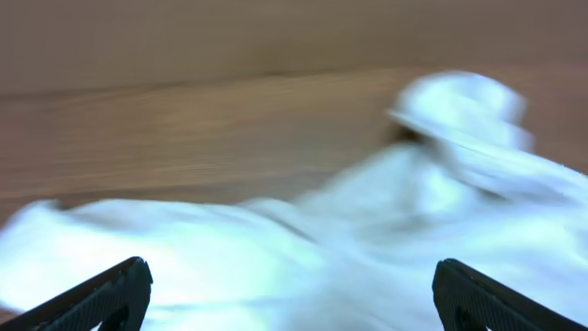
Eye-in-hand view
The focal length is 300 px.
Query: Which lies at a shorter distance from the camera: the spot at pixel <206, 259> or the spot at pixel <18, 85>?
Result: The spot at pixel <206, 259>
Query: Depth check: which is nearer the camera, the spot at pixel <230, 302> or the spot at pixel <163, 67>?
Result: The spot at pixel <230, 302>
